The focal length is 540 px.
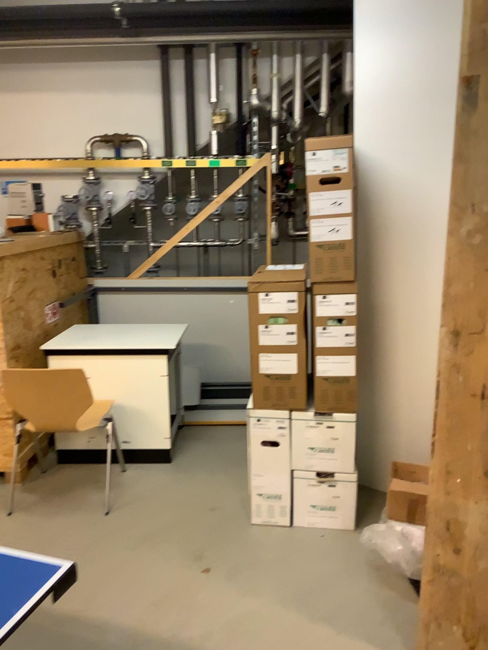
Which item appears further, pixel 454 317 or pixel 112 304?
pixel 112 304

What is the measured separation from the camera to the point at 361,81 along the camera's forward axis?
96.6 inches

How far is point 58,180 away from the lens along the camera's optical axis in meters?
4.62

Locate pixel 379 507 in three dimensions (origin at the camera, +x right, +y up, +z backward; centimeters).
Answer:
(71, -100, -283)

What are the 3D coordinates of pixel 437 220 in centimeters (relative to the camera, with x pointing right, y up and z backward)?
(86, 43, -239)

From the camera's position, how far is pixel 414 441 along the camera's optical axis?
2.76m

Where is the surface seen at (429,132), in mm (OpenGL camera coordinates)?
(820, 818, -2373)

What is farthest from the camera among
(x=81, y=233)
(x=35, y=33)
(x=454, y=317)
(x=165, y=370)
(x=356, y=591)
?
(x=81, y=233)

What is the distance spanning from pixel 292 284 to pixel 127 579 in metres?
1.49

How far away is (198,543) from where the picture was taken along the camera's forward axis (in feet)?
8.41

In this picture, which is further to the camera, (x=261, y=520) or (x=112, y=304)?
(x=112, y=304)

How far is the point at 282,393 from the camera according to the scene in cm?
254

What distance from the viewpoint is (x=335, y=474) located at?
8.49 feet

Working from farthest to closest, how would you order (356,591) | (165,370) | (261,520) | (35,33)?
(35,33) → (165,370) → (261,520) → (356,591)

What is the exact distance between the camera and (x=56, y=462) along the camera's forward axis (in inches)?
132

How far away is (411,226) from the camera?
2482mm

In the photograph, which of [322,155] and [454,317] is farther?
[322,155]

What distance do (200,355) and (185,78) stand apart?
2362 millimetres

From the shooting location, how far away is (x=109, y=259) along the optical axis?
492 cm

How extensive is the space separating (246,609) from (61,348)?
1.86 m

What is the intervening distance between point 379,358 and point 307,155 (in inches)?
43.5

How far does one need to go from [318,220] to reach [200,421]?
6.99 feet

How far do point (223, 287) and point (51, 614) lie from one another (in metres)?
2.67
